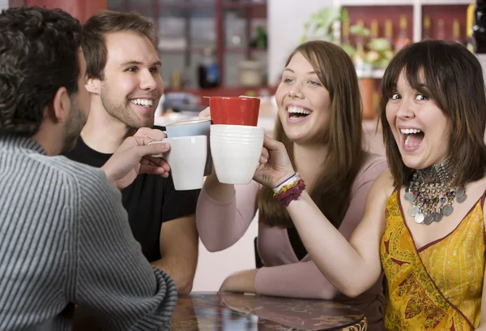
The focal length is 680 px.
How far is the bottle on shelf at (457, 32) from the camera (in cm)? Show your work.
Edge pixels: (455, 18), (456, 42)
Real size ≈ 23.1 cm
Apparent size = √((456 − 455)² + (42 − 18)²) = 24 px
Distance from the camera = focal length × real size / apparent size = 680 × 23.1 / 24 = 654.5 cm
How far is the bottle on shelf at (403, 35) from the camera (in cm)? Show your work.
Edge pixels: (403, 14), (398, 51)
Real size ≈ 36.5 cm
Apparent size = √((403 − 398)² + (51 − 14)²) = 37 px
Distance from the camera = focal length × real size / apparent size = 680 × 36.5 / 37 = 670.8 cm
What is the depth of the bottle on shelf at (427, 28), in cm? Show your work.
Edge pixels: (426, 13), (426, 39)
Real size ≈ 26.0 cm
Apparent size = 39 − 13 = 26 px
Distance from the camera = focal length × real size / apparent size = 680 × 26.0 / 26 = 680.0 cm
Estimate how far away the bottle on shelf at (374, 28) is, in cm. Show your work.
Edge pixels: (374, 19), (374, 37)
Real size ≈ 18.3 cm
Apparent size = 37 − 19 = 18 px
Distance from the camera = focal length × real size / apparent size = 680 × 18.3 / 18 = 691.3 cm
